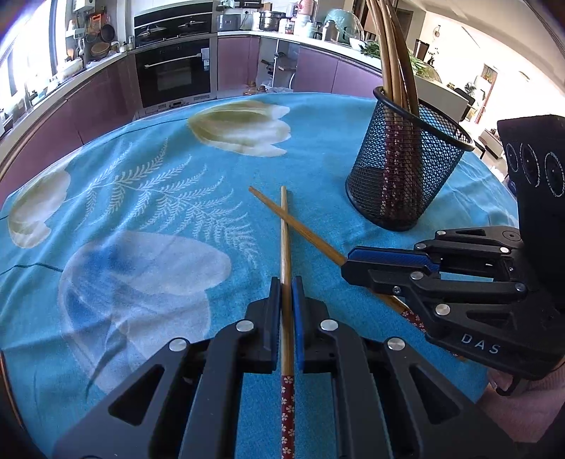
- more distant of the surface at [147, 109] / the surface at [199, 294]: The surface at [147, 109].
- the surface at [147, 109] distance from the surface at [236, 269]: 2442 millimeters.
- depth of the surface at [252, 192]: 177 millimeters.
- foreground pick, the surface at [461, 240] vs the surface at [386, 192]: The surface at [461, 240].
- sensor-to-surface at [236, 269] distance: 136 millimeters.
